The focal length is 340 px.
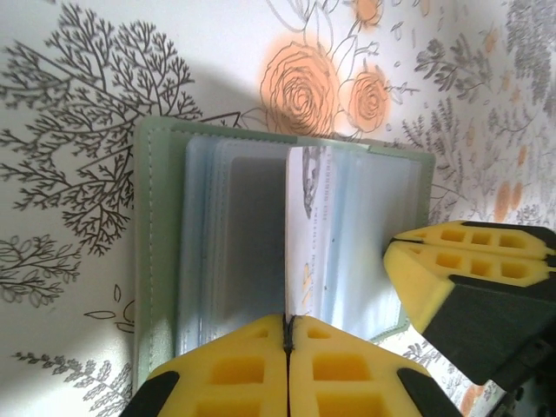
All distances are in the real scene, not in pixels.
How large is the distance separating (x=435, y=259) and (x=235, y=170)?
0.101 metres

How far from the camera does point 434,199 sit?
0.693ft

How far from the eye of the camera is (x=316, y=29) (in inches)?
4.91

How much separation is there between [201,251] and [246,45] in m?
0.066

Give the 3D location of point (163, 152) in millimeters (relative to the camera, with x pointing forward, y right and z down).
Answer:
(93, -32, -16)

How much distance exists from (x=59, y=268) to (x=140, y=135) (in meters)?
0.039

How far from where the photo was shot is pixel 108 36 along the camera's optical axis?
0.082m

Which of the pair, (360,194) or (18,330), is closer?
(18,330)

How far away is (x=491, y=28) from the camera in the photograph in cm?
22.4

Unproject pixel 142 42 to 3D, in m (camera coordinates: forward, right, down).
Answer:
(0.087, -0.036, -0.043)

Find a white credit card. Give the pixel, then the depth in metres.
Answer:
(302, 234), 0.096 metres

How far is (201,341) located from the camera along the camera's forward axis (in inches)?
4.20

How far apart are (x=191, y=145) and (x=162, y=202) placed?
0.018 meters

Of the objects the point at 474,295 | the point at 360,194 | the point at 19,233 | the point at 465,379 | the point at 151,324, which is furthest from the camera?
the point at 465,379

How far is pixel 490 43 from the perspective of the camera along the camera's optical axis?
22.8 centimetres

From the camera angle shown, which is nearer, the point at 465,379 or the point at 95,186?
the point at 95,186

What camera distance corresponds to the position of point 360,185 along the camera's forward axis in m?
0.152

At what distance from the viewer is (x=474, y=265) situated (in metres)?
0.145
